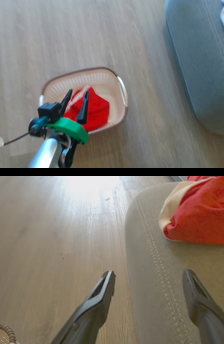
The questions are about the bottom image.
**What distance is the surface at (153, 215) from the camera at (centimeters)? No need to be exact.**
32

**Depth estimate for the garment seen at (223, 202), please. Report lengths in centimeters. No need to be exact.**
21

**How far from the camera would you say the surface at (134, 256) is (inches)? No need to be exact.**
13

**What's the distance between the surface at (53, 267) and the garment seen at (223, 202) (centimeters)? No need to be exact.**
66

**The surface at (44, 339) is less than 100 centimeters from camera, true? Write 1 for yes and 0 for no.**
1

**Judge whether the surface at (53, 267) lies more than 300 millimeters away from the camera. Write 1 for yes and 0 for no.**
1

